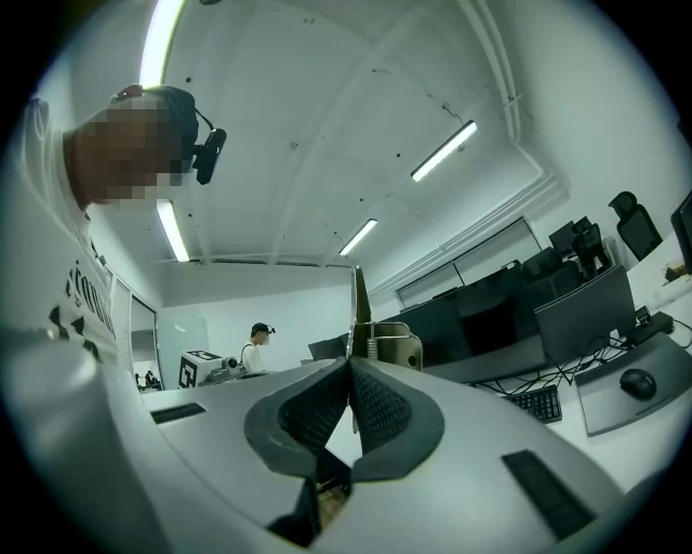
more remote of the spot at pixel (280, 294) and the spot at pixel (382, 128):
spot at pixel (280, 294)
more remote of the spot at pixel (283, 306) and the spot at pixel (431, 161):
spot at pixel (283, 306)
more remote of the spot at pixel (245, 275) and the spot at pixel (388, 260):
spot at pixel (388, 260)
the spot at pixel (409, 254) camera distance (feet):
13
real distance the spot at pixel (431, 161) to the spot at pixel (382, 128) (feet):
3
